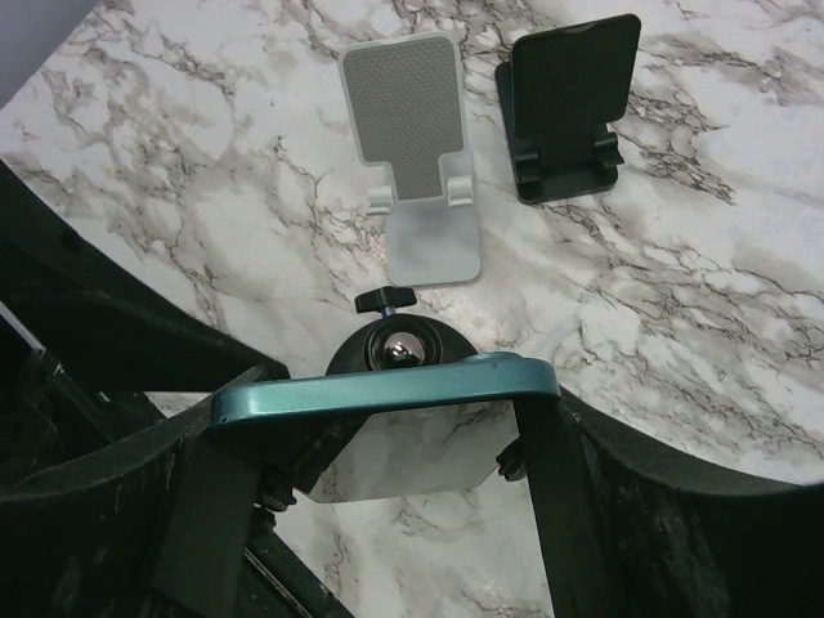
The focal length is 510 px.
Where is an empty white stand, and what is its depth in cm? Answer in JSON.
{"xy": [412, 142], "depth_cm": 29.3}
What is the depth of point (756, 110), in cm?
35.0
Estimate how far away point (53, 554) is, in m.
0.059
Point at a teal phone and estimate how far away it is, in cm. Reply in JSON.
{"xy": [386, 393], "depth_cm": 9.7}
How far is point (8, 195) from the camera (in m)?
0.133
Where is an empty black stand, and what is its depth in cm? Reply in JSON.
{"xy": [567, 103], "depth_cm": 30.2}
